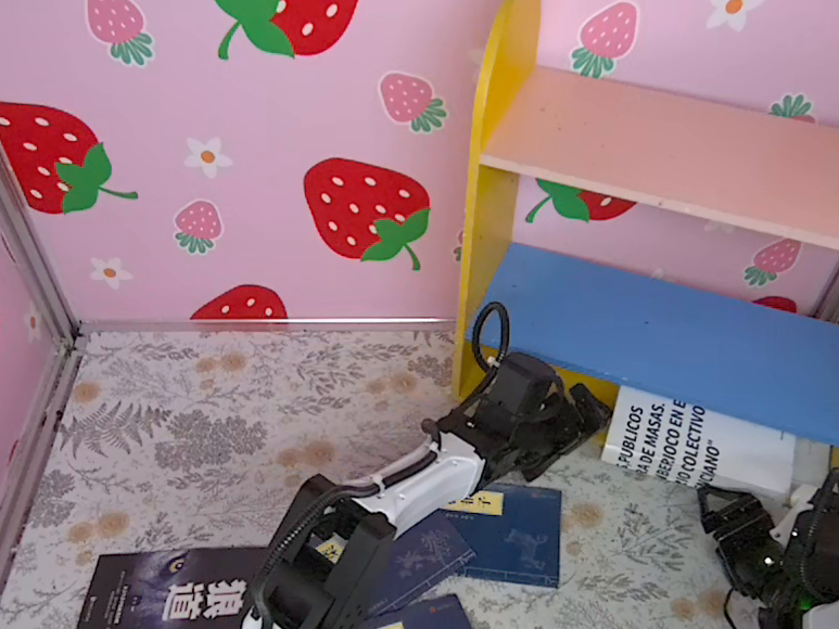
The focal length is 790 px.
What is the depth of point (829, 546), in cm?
75.1
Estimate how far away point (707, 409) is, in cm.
101.1
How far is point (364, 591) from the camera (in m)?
0.679
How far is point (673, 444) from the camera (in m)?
0.989
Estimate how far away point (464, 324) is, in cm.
101.8
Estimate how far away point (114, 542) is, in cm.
100.4
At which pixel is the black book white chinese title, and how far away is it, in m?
(143, 611), 0.916 m
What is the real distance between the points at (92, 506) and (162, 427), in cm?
14.6
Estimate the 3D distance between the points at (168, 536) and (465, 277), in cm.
49.7
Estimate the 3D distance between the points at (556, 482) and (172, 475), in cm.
51.6
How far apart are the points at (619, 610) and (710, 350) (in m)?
0.354
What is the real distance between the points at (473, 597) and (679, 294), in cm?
61.0
